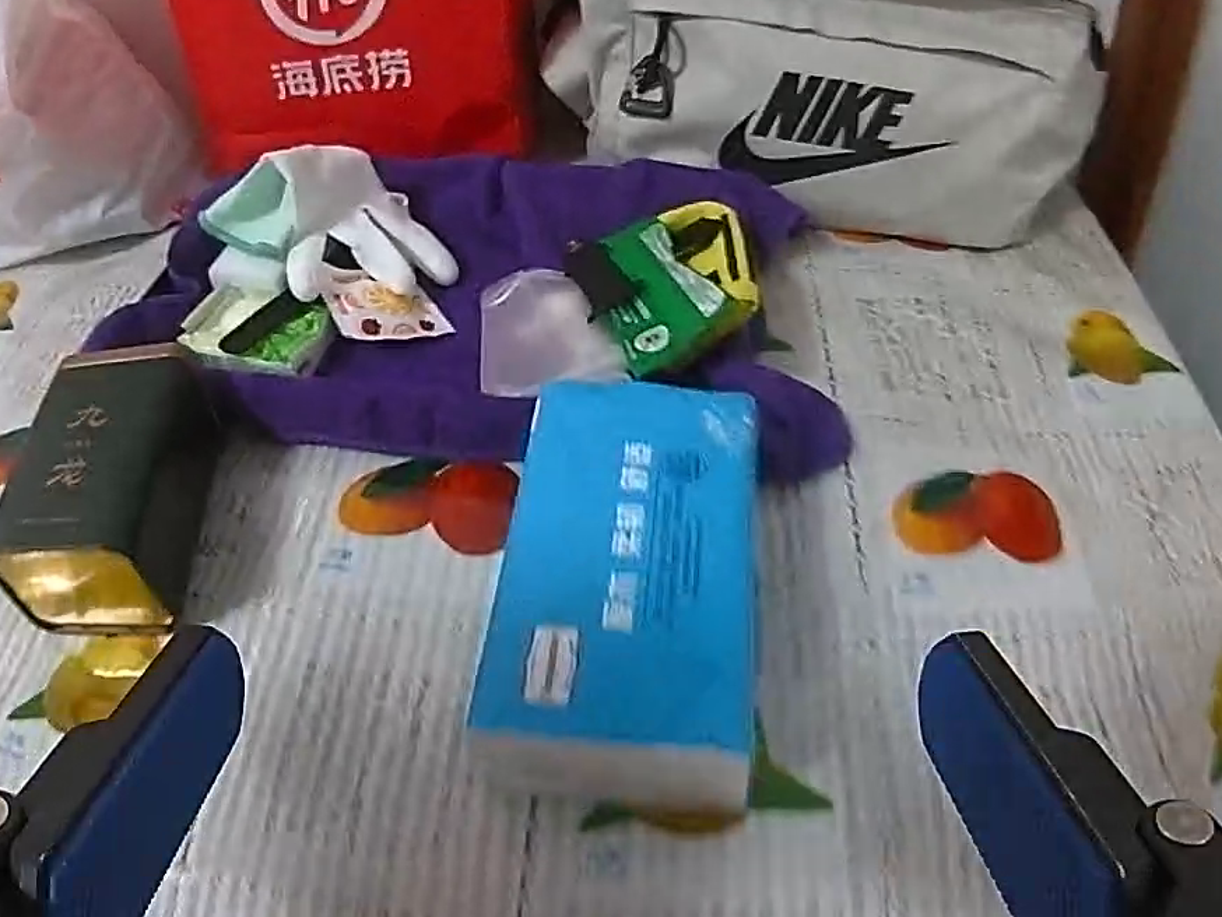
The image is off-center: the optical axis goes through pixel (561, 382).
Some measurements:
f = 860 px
- From the gripper camera's point of view, where exactly is the green packet? Please answer with x, y, z in cm using the axes x right, y down, z forward.
= 4.4, -4.8, 39.4
- Measured from the camera, what are the coordinates of the blue tissue pack along x right, y down, z forward? Please use cm.
= 1.5, 6.0, 27.6
- What translation vector, in cm, points from the camera to the grey Nike pouch? Axes: x right, y down, z forward.
= 14.4, -17.8, 46.7
